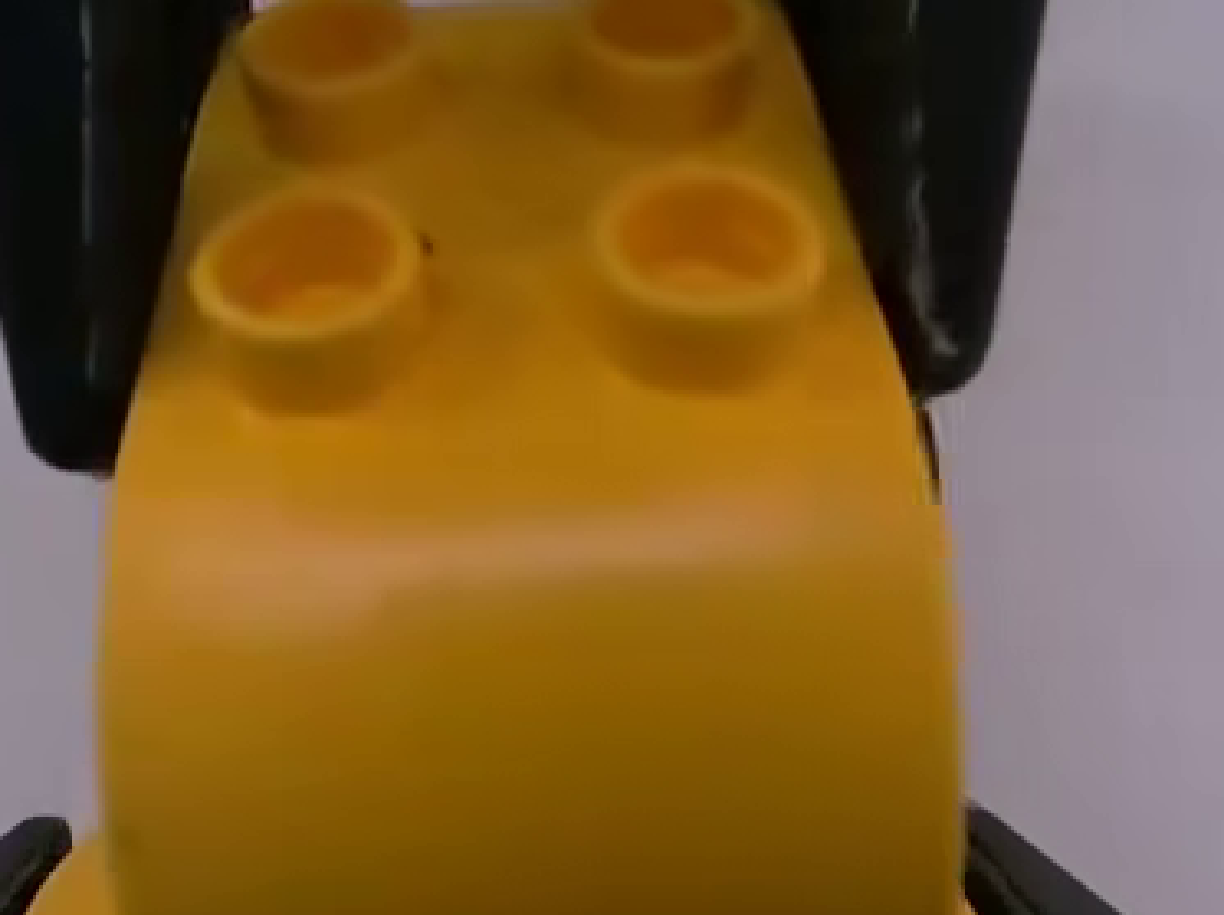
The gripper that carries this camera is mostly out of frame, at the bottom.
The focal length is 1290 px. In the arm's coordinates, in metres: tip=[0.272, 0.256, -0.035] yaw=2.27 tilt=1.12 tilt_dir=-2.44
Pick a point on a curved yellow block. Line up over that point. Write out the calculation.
Curved yellow block: pixel (529, 693)
Where the gripper would land: (505, 886)
Error right in the image ~ 0.001 m
Error up in the image ~ -0.008 m, ignoring height (the point only appears above the landing spot because of the viewpoint)
Image right, in the arm's axes = (cos(yaw), sin(yaw)) = (cos(2.27), sin(2.27)) = (-0.644, 0.765)
Image up, in the arm's axes = (-sin(yaw), cos(yaw)) = (-0.765, -0.644)
Move = error right * image right + error up * image up = 0.001 * (-0.644, 0.765) + (-0.008) * (-0.765, -0.644) = (0.005, 0.006) m
Target = tip + move = (0.272, 0.256) + (0.005, 0.006) = (0.277, 0.262) m
Distance to move = sqrt(0.005**2 + 0.006**2) = 0.008 m
Already lined up (within 0.02 m)? 0.008 < 0.02, so yes
